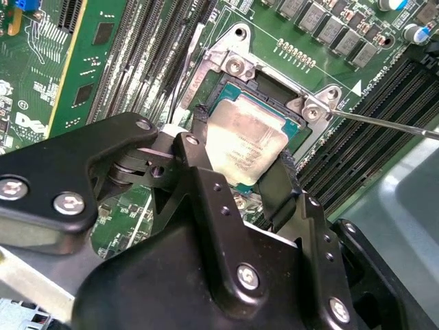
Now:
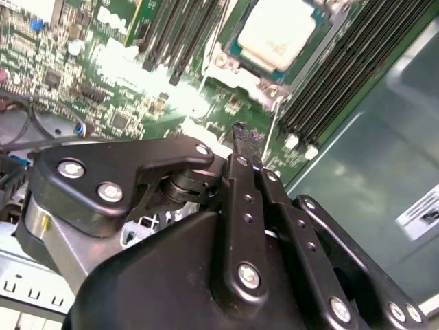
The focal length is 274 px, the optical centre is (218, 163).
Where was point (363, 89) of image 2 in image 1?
[351, 198]
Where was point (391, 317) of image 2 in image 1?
out of view
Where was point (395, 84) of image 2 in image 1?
[389, 203]
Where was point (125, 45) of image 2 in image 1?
hidden
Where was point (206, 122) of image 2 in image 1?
hidden
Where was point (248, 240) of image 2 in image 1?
on the gripper
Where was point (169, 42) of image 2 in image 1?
hidden
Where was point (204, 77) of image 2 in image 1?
hidden
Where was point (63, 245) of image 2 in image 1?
on the gripper
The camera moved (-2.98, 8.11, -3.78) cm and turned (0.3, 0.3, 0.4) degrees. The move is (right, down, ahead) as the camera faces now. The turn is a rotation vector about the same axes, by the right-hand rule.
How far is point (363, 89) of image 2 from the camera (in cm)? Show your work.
Match in image 1: (351, 198)
Lens distortion: small
With the camera's turn undone = (351, 198) rotated by (-0.3, -0.3, -0.4) degrees = (350, 198)
Parallax in y = 198 − 89 = 109 px
Pixels from centre = 198 − 163 = 35 px
Depth = (focal length × move down − pixels from centre × move ahead) / parallax = (274 × 8.11 − 35 × (-3.78)) / 109 = (2222.14 − (-132.3)) / 109 = 2354.44 / 109 = 21.6 cm
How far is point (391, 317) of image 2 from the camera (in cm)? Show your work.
Match in image 1: out of view, so can't triangulate
Estimated depth ≈ 7.7 cm
